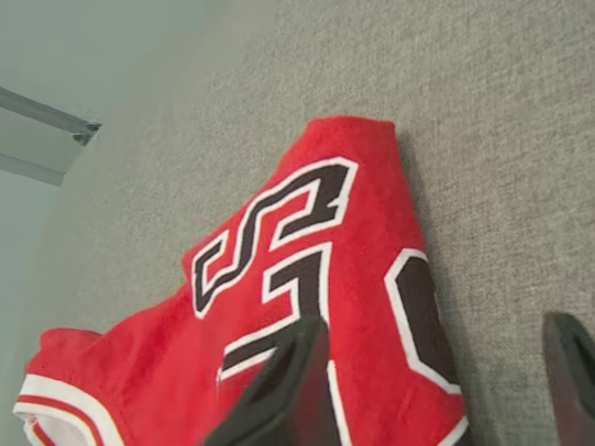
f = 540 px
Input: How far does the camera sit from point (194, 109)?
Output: 338 millimeters
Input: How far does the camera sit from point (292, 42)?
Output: 266 millimeters
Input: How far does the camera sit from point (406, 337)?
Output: 131 millimeters
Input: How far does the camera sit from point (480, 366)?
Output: 133 millimeters
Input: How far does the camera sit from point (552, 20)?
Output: 146 millimeters
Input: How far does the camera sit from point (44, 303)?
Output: 497 millimeters
